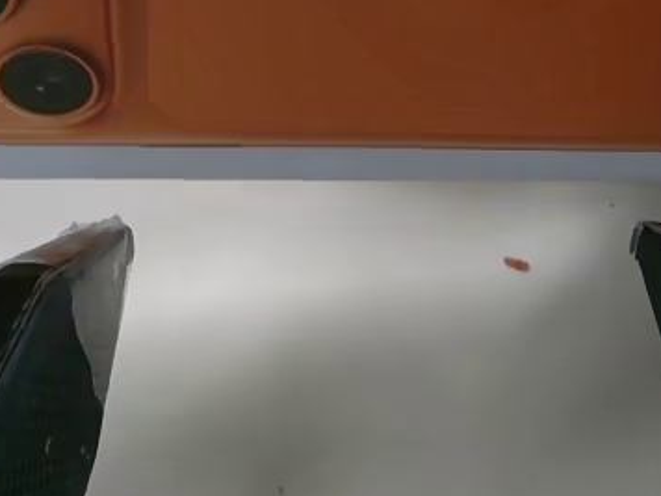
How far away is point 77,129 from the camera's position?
0.088m

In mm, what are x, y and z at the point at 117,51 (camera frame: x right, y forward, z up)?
(-24, 79, 22)

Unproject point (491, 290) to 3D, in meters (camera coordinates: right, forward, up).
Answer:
(0.042, 0.195, -0.011)

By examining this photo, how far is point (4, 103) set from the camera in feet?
0.265

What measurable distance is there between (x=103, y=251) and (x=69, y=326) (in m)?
0.015

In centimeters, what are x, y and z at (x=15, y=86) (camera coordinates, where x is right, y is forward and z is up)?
(-3.5, 7.9, 1.8)

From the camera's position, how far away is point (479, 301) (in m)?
0.193

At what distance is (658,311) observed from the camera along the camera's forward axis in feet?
0.331

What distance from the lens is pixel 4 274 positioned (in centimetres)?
7.4

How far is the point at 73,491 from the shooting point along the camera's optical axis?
0.258 ft

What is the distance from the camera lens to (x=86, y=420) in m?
0.082

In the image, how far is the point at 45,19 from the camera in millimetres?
73

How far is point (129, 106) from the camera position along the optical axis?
0.286 ft
